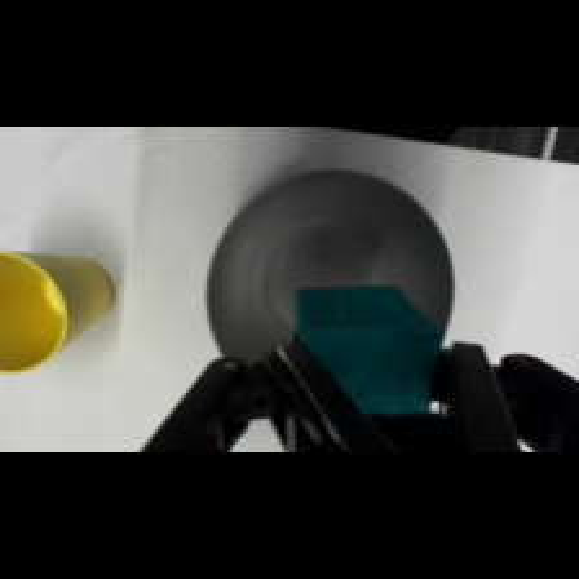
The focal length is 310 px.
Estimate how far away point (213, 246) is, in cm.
27.0
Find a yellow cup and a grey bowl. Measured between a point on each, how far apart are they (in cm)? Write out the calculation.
Yellow cup: at (47, 303), depth ≈ 26.6 cm
Grey bowl: at (329, 228), depth ≈ 26.6 cm
Offset across the image ≈ 24.8 cm
Depth offset = 26.6 − 26.6 = 0.0 cm
Straight-line distance = √(offset across the image² + depth offset²) = √(24.8² + 0.0²) = 24.8 cm
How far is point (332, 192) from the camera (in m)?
0.237
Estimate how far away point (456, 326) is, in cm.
29.3
